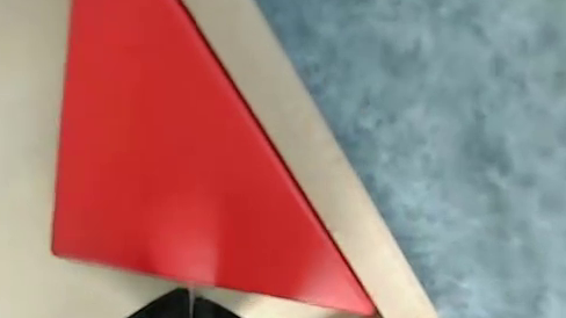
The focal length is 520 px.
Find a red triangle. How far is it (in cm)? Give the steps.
Pixel: (176, 188)
Edge pixels: (54, 232), (248, 109)
Span in the image = sqrt((248 - 54)^2 + (232 - 109)^2) = 230 px
Real span: about 4.7 cm
Depth = focal length * real span / span in the image = 520 * 4.7 / 230 = 10.6 cm
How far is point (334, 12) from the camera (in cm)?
9.2
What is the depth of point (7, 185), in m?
0.106
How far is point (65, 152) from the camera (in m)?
0.101
